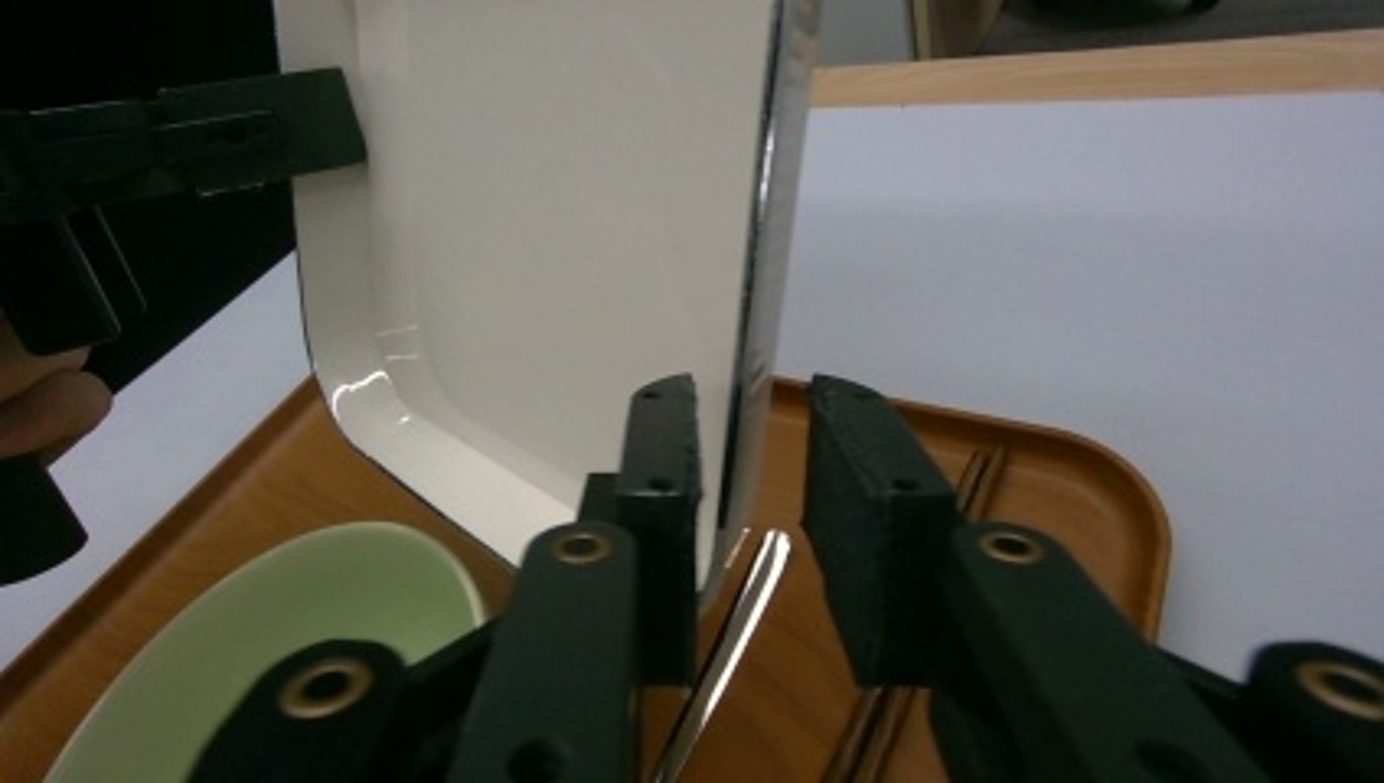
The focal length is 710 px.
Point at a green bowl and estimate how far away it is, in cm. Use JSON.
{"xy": [363, 579], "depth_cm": 21.0}
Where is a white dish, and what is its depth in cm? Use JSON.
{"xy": [546, 252], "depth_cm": 16.2}
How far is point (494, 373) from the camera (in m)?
0.185
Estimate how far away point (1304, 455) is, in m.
0.200
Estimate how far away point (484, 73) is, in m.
0.160
